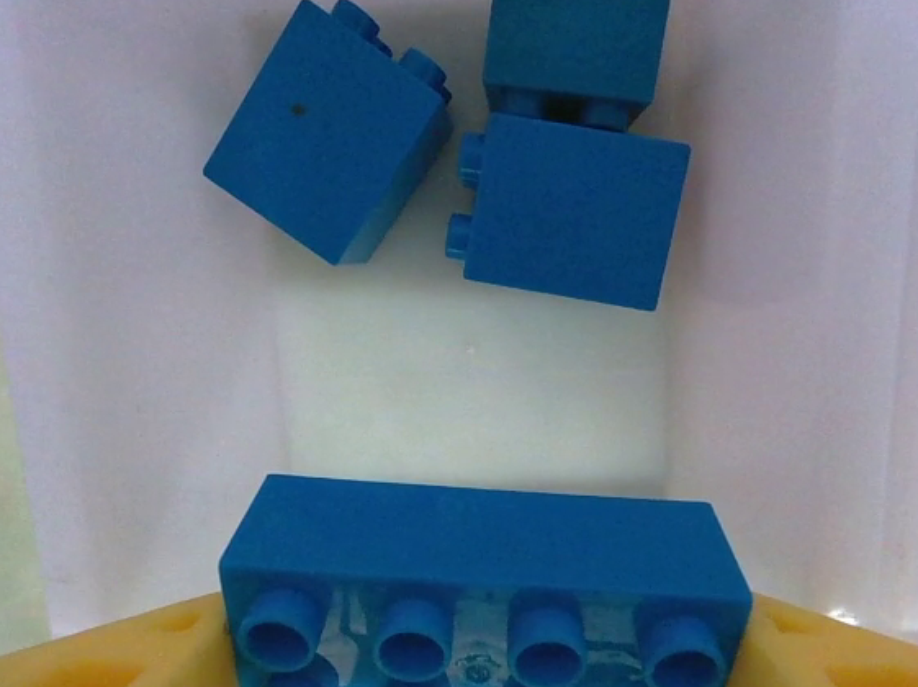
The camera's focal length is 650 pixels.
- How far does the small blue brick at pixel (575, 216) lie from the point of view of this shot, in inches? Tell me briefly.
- The camera is separated from the small blue brick at pixel (575, 216) by 5 in.
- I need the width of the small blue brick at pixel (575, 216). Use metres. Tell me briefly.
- To fit around the small blue brick at pixel (575, 216), the fingers should spread 0.04 m.
